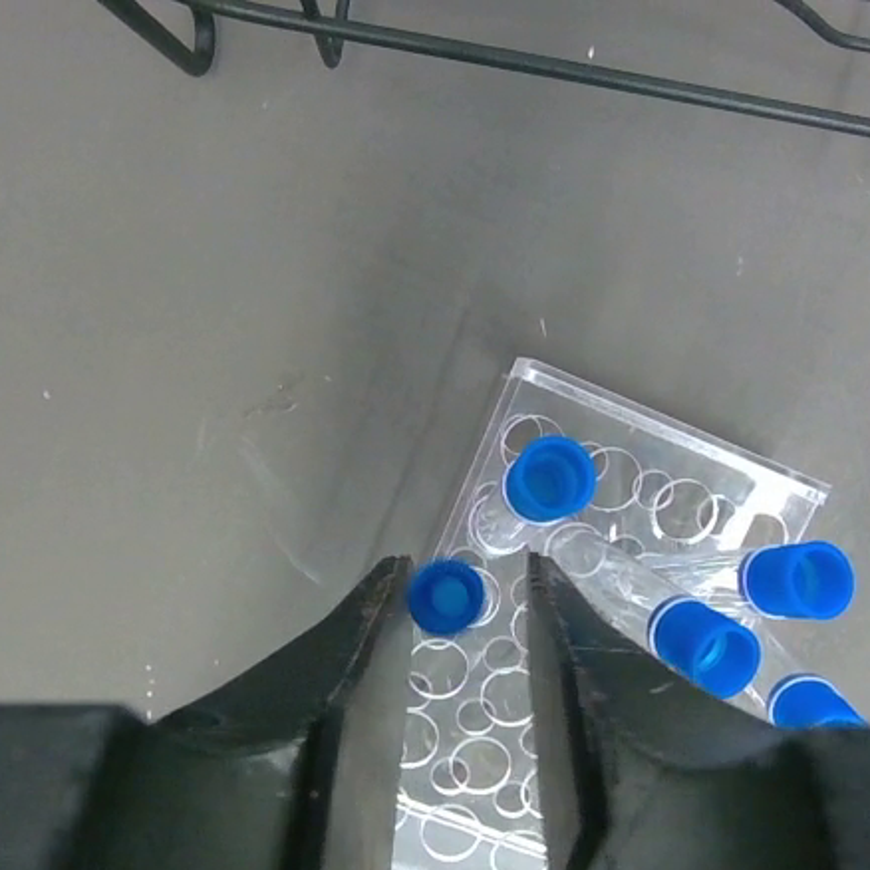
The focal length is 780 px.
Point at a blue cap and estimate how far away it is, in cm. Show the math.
Location: (797, 580)
Opposite edges: (741, 580), (853, 580)
Size in the image = 853 - 741 = 112 px
Physical size ~ 1.7 cm
Distance from the camera = focal length * physical size / size in the image = 780 * 1.7 / 112 = 11.8 cm
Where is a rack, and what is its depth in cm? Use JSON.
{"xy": [334, 30], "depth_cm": 13.5}
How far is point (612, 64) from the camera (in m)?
0.194
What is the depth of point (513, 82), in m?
0.194
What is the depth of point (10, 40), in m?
0.189
